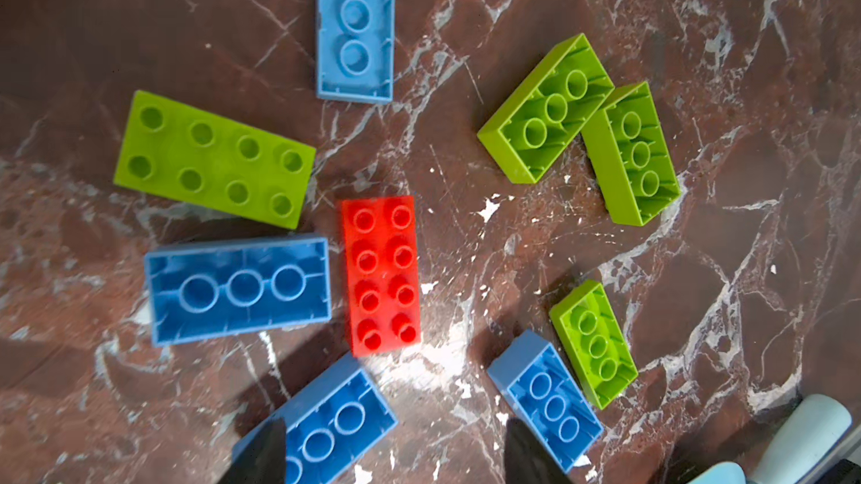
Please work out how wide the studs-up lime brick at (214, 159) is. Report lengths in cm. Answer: Approx. 3.2 cm.
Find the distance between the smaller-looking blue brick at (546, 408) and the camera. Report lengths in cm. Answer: Approx. 19.8 cm.
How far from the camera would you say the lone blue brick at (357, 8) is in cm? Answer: Approx. 16.3 cm.
